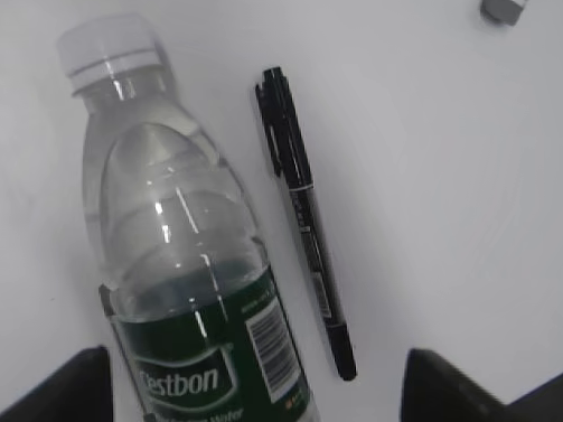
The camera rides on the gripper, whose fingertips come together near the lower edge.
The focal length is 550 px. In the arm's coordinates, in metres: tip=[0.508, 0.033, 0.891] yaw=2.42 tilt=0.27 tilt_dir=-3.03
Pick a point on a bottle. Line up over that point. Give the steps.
Bottle: at (180, 252)
Going straight down, the gripper lands at: (219, 319)
Gap right in the picture ≈ -0.012 m
Gap up in the picture ≈ 0.021 m
Picture right, in the arm's axes = (cos(yaw), sin(yaw)) = (cos(2.42), sin(2.42)) = (-0.751, 0.661)
Picture up, in the arm's axes = (-sin(yaw), cos(yaw)) = (-0.661, -0.751)
Move = gap right × picture right + gap up × picture up = -0.012 × (-0.751, 0.661) + 0.021 × (-0.661, -0.751) = (-0.005, -0.024) m
Goal = tip + move = (0.508, 0.033) + (-0.005, -0.024) = (0.503, 0.009) m
Distance to move = √((-0.005)² + (-0.024)²) = 0.025 m
Lined up before the move (within 0.02 m)? 0.025 ≥ 0.02, so no
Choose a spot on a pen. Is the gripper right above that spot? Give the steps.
Pen: at (284, 142)
Going straight down, the gripper lands at: (219, 319)
Gap right in the picture ≈ 0.033 m
Gap up in the picture ≈ 0.057 m
Picture right, in the arm's axes = (cos(yaw), sin(yaw)) = (cos(2.42), sin(2.42)) = (-0.751, 0.661)
Picture up, in the arm's axes = (-sin(yaw), cos(yaw)) = (-0.661, -0.751)
Move = gap right × picture right + gap up × picture up = 0.033 × (-0.751, 0.661) + 0.057 × (-0.661, -0.751) = (-0.062, -0.021) m
Goal = tip + move = (0.508, 0.033) + (-0.062, -0.021) = (0.446, 0.012) m
Distance to move = √((-0.062)² + (-0.021)²) = 0.065 m
Lined up (within 0.02 m)? 0.065 ≥ 0.02, so no
